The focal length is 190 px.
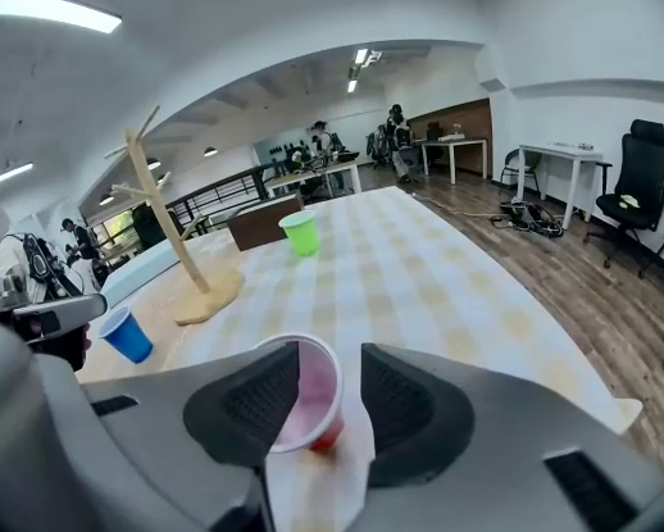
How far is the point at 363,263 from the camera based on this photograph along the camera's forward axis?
327mm

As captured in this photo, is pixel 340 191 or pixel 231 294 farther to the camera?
pixel 340 191

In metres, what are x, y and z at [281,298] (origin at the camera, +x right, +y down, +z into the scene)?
(-0.079, 0.051, 0.300)

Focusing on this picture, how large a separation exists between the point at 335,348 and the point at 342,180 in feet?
14.09

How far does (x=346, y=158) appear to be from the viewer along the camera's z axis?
2.24m

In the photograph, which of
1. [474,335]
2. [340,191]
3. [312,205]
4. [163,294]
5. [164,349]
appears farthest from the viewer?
[340,191]

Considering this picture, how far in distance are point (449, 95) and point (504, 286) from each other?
4.87 m

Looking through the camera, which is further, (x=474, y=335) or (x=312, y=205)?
(x=312, y=205)

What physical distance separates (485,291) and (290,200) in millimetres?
432

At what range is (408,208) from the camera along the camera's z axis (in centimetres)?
48.3

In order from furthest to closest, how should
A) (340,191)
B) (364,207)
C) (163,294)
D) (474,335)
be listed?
(340,191), (364,207), (163,294), (474,335)

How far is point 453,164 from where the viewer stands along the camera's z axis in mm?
2905

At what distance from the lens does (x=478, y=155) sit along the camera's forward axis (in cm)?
292.4

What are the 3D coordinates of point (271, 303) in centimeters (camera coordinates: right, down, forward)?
(-9.5, 5.9, 29.5)

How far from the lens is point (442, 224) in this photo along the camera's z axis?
0.37 m

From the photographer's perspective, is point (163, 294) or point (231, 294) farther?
point (163, 294)

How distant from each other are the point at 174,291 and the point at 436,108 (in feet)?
17.95

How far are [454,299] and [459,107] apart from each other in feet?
15.63

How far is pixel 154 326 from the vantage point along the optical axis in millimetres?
301

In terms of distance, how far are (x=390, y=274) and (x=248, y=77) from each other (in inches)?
123.58

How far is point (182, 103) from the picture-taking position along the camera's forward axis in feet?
5.81

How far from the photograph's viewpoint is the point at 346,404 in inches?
6.13

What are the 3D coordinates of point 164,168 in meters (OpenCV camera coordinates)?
(-4.745, -2.667, 4.021)
